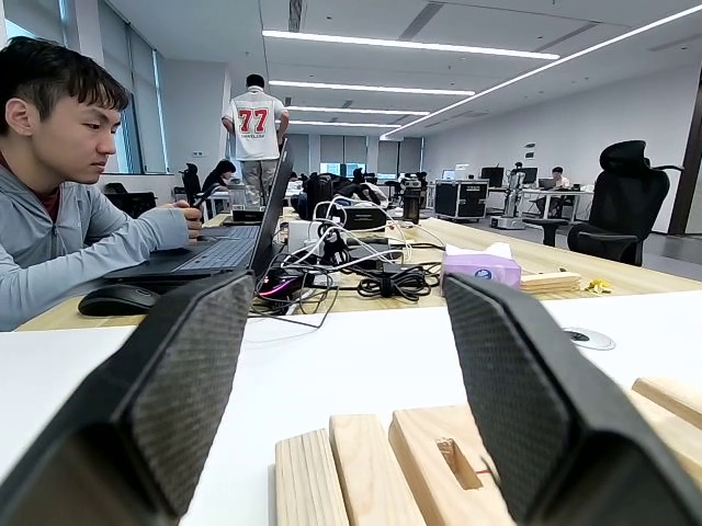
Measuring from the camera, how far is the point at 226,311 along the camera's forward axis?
83 mm

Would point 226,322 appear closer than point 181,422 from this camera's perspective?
No

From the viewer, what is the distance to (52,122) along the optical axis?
1.922 feet

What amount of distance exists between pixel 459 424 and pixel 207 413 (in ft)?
0.703

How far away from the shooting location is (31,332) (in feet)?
1.454

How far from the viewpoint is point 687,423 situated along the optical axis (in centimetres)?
24.3

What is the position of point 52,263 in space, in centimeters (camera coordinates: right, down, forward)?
(-49.7, -1.2, 55.5)

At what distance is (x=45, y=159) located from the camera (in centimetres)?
61.0

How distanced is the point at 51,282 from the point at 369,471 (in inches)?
23.87

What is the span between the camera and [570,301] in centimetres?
57.6

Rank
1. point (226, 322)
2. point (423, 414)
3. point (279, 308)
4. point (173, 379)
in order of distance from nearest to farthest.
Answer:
point (173, 379) < point (226, 322) < point (423, 414) < point (279, 308)

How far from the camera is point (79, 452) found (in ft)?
0.152

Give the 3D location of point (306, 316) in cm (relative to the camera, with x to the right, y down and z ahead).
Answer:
(-6.3, 6.8, 49.9)

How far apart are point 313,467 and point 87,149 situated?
728 mm

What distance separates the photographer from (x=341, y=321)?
1.584ft

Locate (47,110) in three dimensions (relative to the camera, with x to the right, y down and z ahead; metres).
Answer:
(-0.531, -0.284, 0.577)

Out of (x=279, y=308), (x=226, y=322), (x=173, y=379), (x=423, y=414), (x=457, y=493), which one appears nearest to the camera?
(x=173, y=379)

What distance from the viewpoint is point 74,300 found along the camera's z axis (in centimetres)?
56.1

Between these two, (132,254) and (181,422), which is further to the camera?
(132,254)

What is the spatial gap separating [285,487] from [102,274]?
23.12 inches

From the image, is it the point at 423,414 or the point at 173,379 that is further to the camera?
the point at 423,414

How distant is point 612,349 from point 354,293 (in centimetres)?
37.9

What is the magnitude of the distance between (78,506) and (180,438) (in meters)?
0.017
